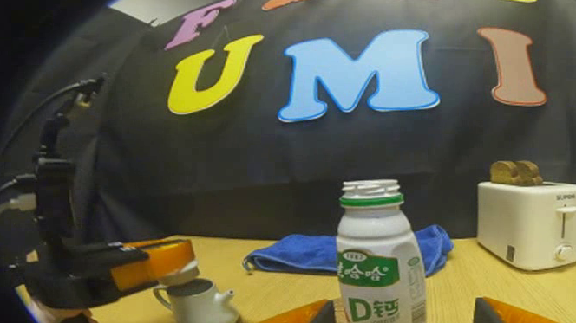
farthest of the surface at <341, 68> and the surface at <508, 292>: the surface at <341, 68>
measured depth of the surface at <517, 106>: 40 centimetres
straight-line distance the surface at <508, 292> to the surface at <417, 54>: 56 centimetres
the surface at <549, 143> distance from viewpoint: 37 centimetres
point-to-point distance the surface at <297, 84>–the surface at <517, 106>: 52 centimetres
